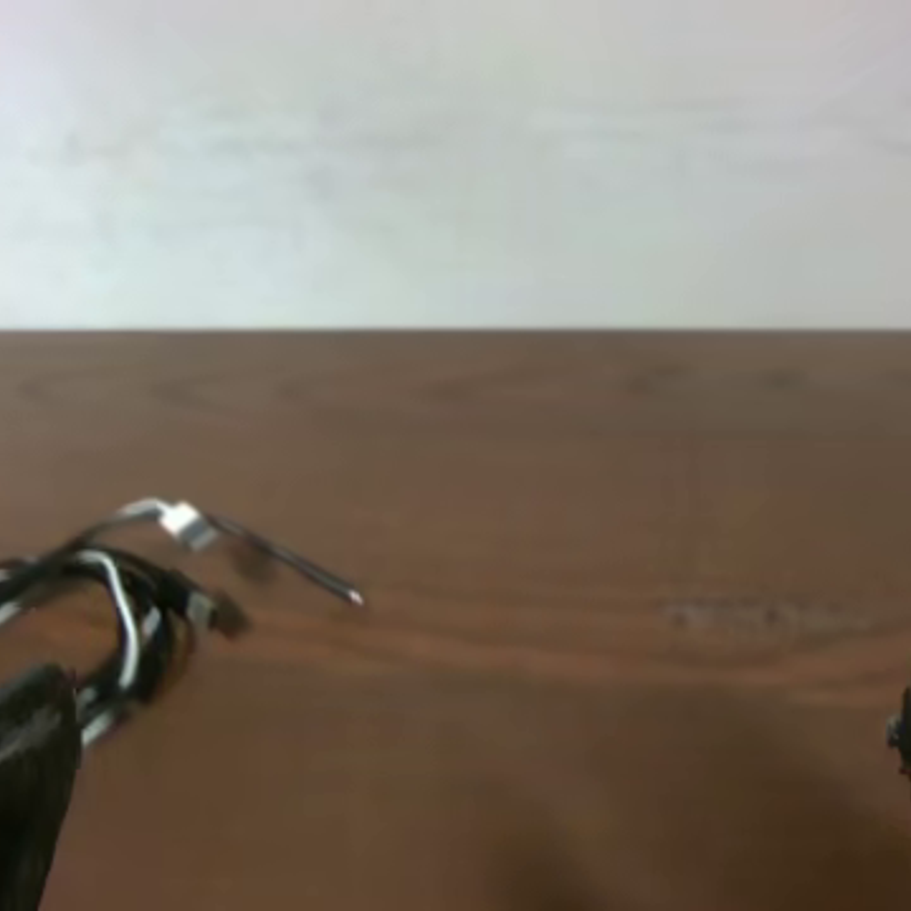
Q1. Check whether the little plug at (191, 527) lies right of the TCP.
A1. Nope

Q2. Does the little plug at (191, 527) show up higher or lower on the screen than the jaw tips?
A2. Higher

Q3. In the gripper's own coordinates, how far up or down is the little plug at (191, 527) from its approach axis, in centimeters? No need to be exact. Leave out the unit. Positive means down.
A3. 10

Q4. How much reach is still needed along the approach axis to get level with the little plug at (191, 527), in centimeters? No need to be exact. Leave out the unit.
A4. 23

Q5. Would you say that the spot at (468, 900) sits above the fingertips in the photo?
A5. Nope

